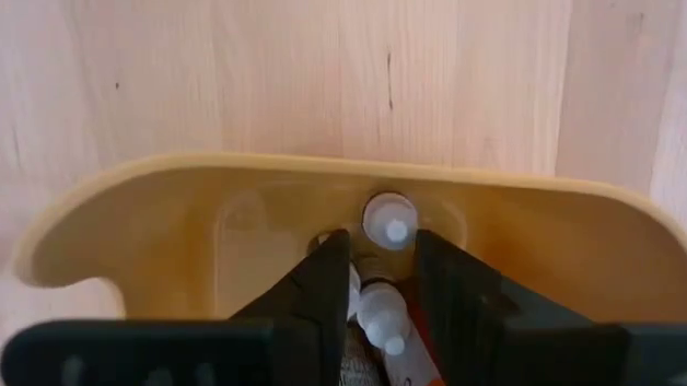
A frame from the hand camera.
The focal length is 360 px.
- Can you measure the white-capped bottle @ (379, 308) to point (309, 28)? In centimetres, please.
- About 10 centimetres apart.
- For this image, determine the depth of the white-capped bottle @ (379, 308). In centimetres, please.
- Maybe 11 centimetres.
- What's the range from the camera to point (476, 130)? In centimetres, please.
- Its depth is about 15 centimetres.
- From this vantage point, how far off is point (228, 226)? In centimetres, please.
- Somewhere near 14 centimetres.
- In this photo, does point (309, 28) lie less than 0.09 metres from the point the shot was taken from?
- No
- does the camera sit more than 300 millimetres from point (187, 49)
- No
